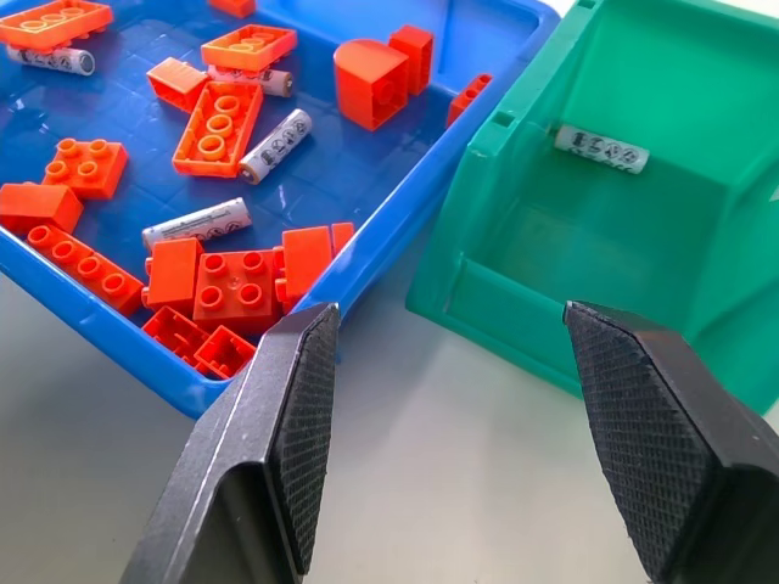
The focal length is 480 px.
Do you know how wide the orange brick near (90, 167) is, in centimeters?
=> That'd be about 3.3 cm.
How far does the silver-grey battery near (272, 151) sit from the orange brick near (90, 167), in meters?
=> 0.087 m
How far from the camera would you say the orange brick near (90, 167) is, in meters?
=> Looks like 0.230 m.
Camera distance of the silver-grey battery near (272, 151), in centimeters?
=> It's about 24.1 cm away.
